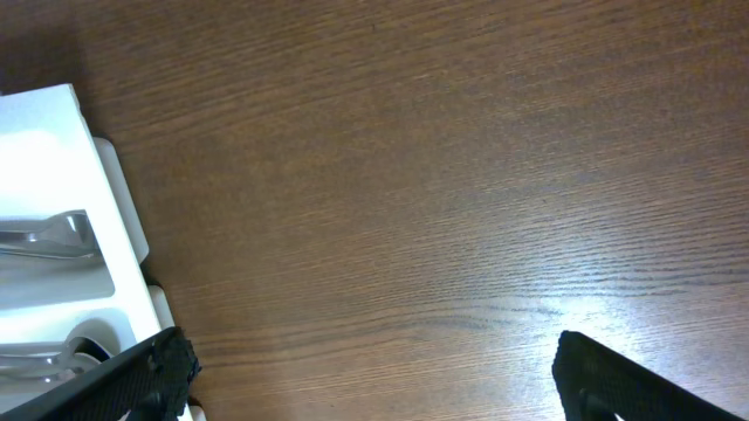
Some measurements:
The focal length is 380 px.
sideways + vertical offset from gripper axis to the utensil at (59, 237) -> 216 millimetres to the left, 54 millimetres down
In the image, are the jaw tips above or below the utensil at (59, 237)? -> below
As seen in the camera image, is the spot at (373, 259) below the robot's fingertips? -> no
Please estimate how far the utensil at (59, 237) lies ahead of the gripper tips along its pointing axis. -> 153 millimetres
